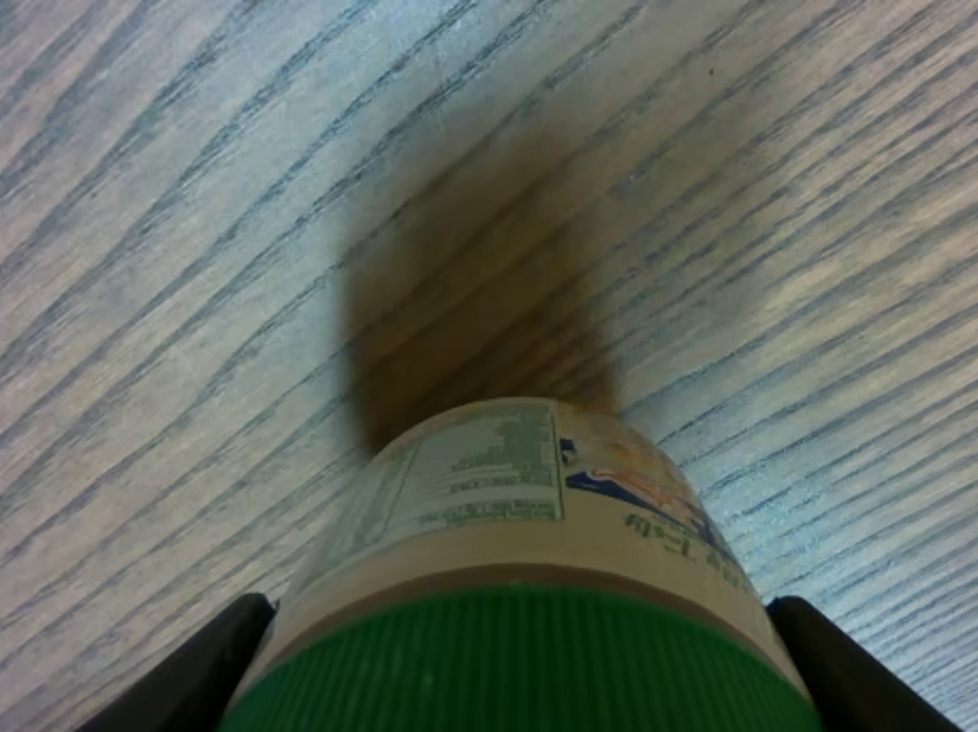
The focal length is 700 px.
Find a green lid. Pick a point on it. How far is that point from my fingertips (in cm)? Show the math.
Where the fingertips would meet: at (541, 635), depth ≈ 9.5 cm
Green lid: at (517, 673), depth ≈ 5.9 cm
Ahead = object depth - fingertip depth = 5.9 - 9.5 = -3.6 cm
Right of the fingertips ≈ -0.2 cm
Down from the fingertips ≈ -1.0 cm
Total distance = sqrt(ahead^2 + right^2 + down^2) = sqrt((-3.6)^2 + (-0.2)^2 + (-1.0)^2) = 3.7 cm
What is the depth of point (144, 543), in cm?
15.1
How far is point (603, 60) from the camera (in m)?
0.121
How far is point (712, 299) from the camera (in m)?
0.137
